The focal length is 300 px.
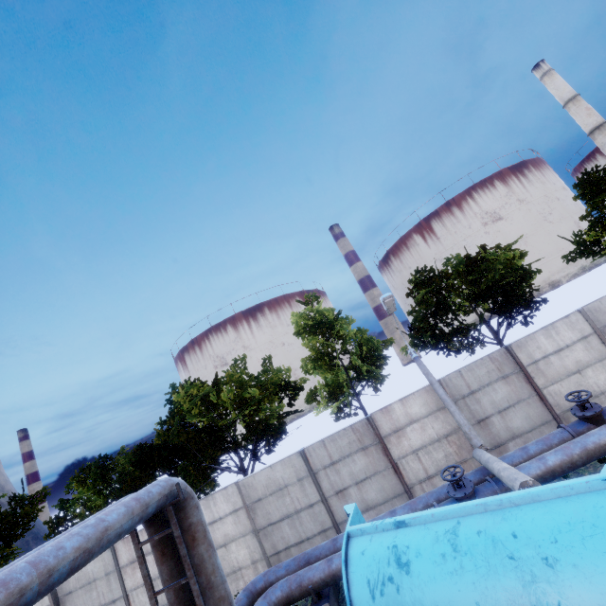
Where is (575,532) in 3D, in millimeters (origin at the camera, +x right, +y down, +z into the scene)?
(3524, 2972, 3922)

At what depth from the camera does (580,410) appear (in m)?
8.91

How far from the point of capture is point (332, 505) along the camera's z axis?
11.2 m

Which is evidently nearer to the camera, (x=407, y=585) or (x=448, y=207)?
(x=407, y=585)

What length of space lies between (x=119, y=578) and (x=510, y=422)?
16049 millimetres

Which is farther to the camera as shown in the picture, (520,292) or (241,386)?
(520,292)

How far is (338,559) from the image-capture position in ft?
27.4

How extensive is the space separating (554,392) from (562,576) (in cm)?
908

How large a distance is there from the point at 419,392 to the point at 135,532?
9.62 meters

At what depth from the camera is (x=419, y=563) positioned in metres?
4.83

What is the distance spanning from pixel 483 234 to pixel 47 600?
86.9 m

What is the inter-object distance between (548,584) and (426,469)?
7732 millimetres

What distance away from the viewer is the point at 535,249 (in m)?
69.9

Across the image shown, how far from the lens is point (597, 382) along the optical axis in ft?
34.9

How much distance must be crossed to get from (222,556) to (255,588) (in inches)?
118

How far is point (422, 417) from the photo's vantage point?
1132 cm

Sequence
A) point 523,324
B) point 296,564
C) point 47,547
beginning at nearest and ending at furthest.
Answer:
point 47,547
point 296,564
point 523,324

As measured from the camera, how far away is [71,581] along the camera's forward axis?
12.2 metres

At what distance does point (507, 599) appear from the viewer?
397cm

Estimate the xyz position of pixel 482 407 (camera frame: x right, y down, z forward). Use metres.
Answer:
(6.56, 3.83, 11.08)

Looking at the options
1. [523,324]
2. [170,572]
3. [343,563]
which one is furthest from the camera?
[523,324]

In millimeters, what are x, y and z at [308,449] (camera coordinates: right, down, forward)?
(199, 5601, 11602)
